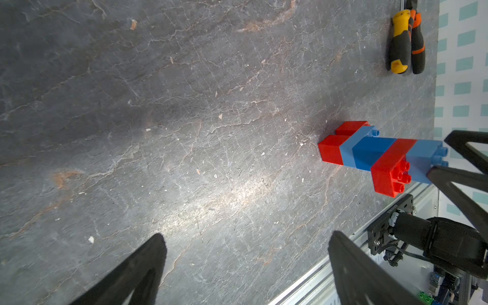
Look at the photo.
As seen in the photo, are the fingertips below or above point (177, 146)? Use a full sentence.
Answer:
In the photo, the fingertips are below point (177, 146).
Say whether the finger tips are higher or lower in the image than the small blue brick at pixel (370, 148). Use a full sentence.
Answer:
In the image, the finger tips appear lower than the small blue brick at pixel (370, 148).
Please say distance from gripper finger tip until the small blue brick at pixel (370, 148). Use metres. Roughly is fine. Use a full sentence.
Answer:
The Euclidean distance from the gripper fingertips to the small blue brick at pixel (370, 148) is 0.21 metres.
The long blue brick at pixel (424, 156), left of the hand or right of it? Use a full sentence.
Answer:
Compared with the jaws, the long blue brick at pixel (424, 156) is off to the right.
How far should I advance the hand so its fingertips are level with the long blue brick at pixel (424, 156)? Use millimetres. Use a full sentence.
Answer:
Along the tool axis, the long blue brick at pixel (424, 156) sits beyond the tool tip by 86 millimetres.
